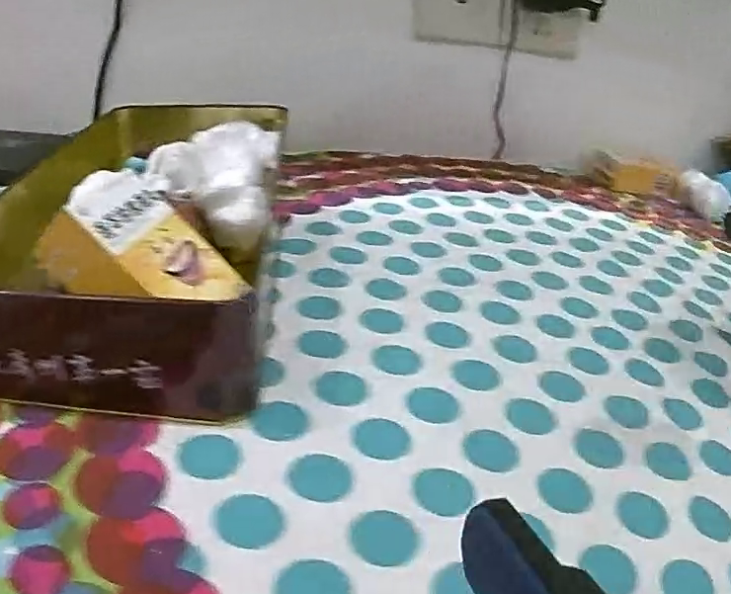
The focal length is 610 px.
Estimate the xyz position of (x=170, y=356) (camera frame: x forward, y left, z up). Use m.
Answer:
(0.216, 0.072, -0.022)

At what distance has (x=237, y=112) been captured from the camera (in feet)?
1.608

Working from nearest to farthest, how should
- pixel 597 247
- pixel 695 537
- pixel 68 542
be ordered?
pixel 68 542, pixel 695 537, pixel 597 247

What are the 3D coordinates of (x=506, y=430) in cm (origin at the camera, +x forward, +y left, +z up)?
(25.1, -6.2, -5.5)

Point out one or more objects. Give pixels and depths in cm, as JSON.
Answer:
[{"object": "yellow packet", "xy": [143, 253], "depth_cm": 21.9}, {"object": "polka-dot table", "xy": [518, 386], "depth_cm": 28.0}]

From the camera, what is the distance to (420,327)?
31.5 cm

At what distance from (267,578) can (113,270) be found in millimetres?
122

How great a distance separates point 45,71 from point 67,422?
44.1 centimetres

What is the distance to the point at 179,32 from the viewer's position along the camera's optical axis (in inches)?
20.16

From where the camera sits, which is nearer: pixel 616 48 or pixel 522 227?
pixel 522 227

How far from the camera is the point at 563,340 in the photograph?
12.55 inches

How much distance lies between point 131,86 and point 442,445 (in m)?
0.466

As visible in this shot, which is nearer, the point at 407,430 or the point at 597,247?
the point at 407,430

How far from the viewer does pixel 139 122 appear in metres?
0.487

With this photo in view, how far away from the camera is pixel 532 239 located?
43.6 cm

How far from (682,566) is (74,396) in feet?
0.820

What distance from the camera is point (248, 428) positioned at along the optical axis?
0.769ft

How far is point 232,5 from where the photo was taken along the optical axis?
0.507 m
